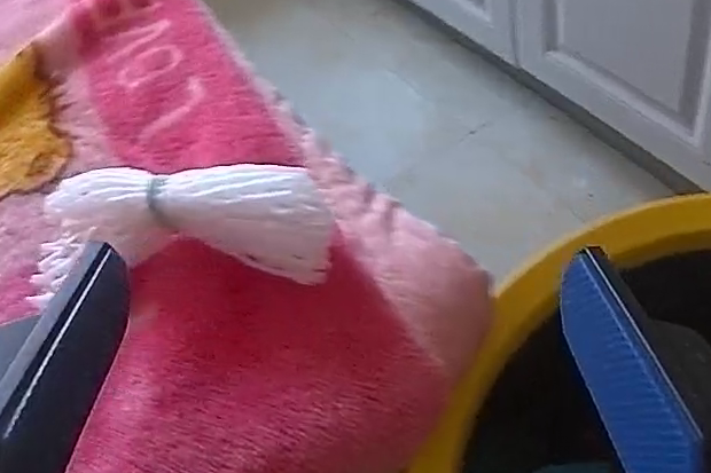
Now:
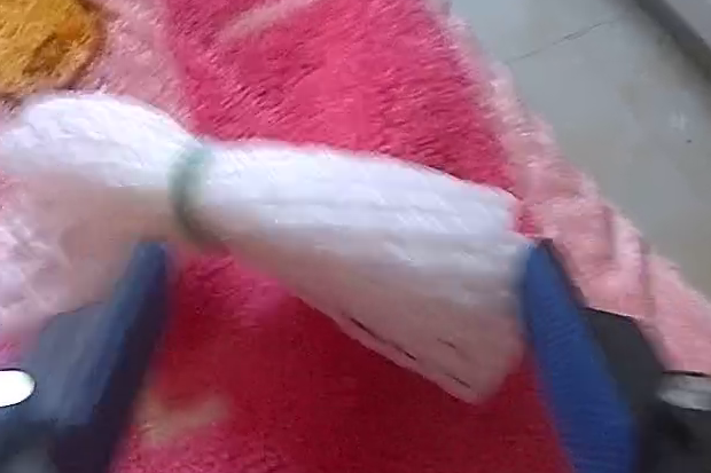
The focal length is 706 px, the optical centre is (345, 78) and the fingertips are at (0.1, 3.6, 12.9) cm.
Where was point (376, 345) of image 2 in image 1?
[261, 266]
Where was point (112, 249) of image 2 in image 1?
[111, 237]
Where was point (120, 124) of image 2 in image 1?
[110, 175]
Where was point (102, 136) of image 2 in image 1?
[103, 181]
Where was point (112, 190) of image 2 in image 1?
[115, 203]
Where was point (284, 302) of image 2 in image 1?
[208, 252]
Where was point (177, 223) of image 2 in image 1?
[151, 213]
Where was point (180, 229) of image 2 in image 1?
[153, 216]
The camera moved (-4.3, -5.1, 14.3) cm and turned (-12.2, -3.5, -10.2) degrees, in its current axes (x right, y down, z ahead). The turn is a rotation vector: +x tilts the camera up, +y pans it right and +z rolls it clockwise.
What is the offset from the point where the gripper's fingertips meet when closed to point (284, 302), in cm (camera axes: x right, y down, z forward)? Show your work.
In image 1: (208, 252)
Lens distortion: small
Without the rotation = (208, 252) rotated by (12.2, 3.5, 10.2) degrees = (241, 76)
Shift in y = 76 - 302 = -226 px
Pixels from centre = 76 - 78 = -2 px
Depth = (focal length * move down - pixels from centre * move ahead) / shift = (706 * (-5.1) - (-2) * 14.3) / (-226) = (-3600.6 - (-28.6)) / (-226) = -3572 / (-226) = 15.8 cm
Right of the camera ≈ -1.4 cm
Down from the camera ≈ 5.2 cm
Offset = (right, down, depth) - fingertips = (-1.4, 5.2, 15.8) - (0.1, 3.6, 12.9) = (-1.5, 1.6, 2.9) cm
Is that point where the fingertips would close? no
